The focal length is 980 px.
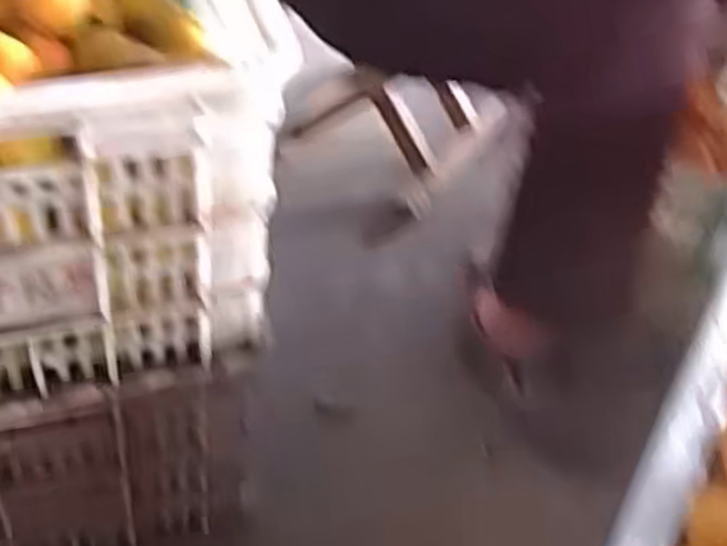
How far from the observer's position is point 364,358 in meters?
1.122

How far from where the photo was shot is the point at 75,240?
0.611 m

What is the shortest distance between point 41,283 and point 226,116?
0.578 ft

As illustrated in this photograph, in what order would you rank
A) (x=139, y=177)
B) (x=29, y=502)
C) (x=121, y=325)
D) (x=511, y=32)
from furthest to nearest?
(x=511, y=32) → (x=29, y=502) → (x=121, y=325) → (x=139, y=177)

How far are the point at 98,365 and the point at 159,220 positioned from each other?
0.146m

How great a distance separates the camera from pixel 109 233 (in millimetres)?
616

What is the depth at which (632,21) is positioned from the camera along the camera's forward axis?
2.994ft

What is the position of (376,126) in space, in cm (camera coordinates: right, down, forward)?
(1.6, -19.8, 131.3)

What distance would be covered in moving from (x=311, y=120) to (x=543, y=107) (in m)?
0.422

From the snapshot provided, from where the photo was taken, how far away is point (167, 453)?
820 millimetres

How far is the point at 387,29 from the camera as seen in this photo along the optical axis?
1043 mm

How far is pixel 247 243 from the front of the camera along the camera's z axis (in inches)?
26.31

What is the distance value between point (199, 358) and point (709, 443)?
0.364m

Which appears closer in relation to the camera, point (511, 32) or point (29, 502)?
point (29, 502)

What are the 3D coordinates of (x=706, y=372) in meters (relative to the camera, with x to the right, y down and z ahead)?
(0.196, 0.057, 0.565)

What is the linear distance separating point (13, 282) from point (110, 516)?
321 mm

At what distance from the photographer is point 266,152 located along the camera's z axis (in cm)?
61.8

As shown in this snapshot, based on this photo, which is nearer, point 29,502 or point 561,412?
point 29,502

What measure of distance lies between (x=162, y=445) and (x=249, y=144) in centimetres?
32.2

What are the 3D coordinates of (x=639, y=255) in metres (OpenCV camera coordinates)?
(0.300, -0.019, 1.072)

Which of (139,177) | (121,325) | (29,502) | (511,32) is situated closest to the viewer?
(139,177)

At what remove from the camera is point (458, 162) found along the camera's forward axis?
54.90 inches
